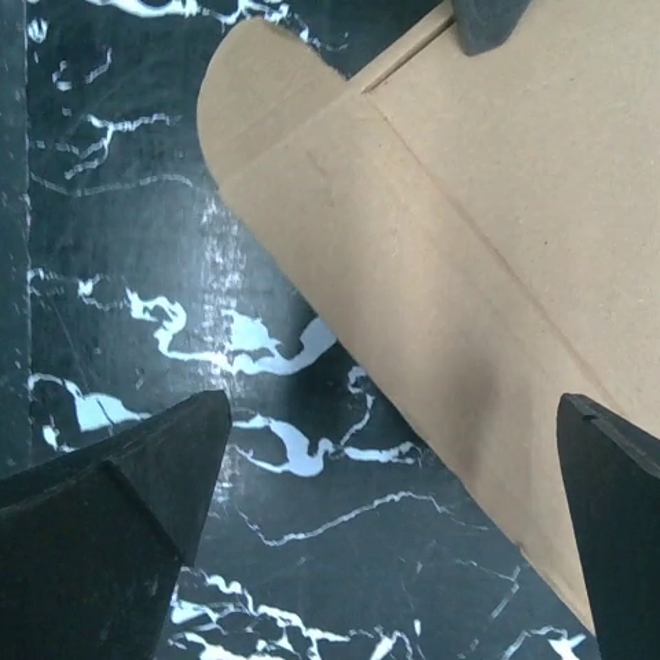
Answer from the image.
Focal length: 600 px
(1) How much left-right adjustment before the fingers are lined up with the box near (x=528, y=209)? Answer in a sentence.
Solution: The left/right displacement of the box near (x=528, y=209) relative to the tool tip is 0.04 meters to the right.
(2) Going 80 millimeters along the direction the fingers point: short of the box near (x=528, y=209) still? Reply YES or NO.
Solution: NO
